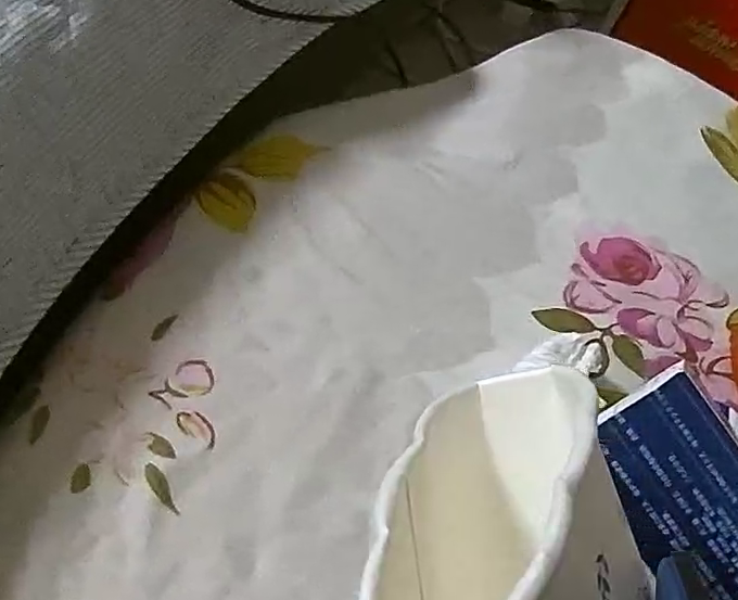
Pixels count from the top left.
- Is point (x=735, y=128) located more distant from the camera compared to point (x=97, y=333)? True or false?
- true
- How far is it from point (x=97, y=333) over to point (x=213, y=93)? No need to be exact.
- approx. 5 inches
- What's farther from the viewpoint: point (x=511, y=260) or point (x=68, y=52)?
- point (x=511, y=260)
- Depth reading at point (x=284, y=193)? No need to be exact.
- approx. 13 inches
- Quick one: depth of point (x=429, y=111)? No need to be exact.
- approx. 15 inches
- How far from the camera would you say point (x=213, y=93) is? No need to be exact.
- approx. 12 inches
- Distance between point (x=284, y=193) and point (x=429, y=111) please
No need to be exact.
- approx. 5 inches
